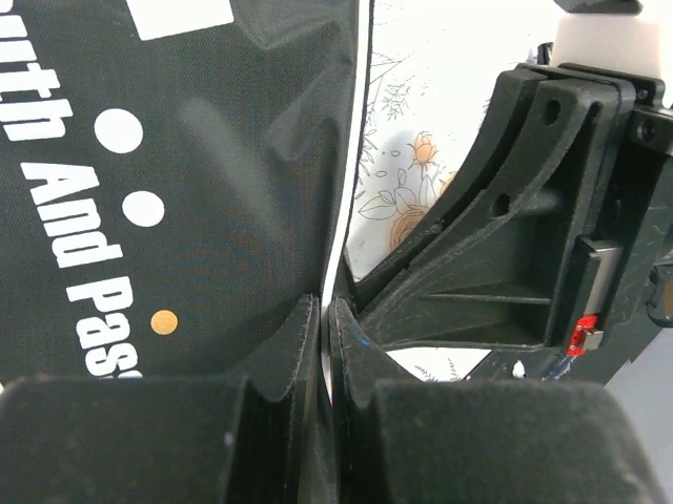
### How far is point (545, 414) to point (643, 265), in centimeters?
Straight line: 13.7 cm.

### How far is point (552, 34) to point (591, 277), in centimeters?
Straight line: 22.7 cm.

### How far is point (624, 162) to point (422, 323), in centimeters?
Straight line: 9.1 cm.

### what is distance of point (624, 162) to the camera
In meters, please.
Point (624, 162) sits about 0.127 m away.

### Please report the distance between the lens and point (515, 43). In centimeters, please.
27.2 cm.

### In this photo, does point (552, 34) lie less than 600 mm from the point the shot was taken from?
yes

